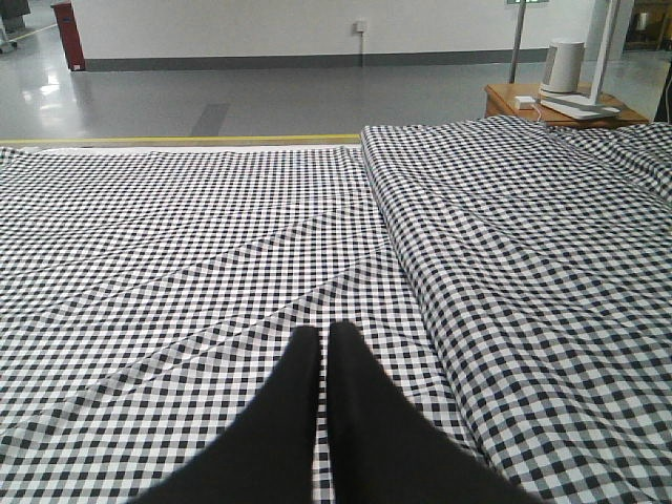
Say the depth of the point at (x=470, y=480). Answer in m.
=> That's 0.063 m.
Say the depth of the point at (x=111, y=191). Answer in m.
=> That's 1.267 m.
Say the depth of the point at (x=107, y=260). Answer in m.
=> That's 0.984 m.
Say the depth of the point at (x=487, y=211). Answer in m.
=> That's 0.966 m.
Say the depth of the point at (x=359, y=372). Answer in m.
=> That's 0.093 m.
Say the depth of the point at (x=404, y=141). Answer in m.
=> That's 1.328 m.
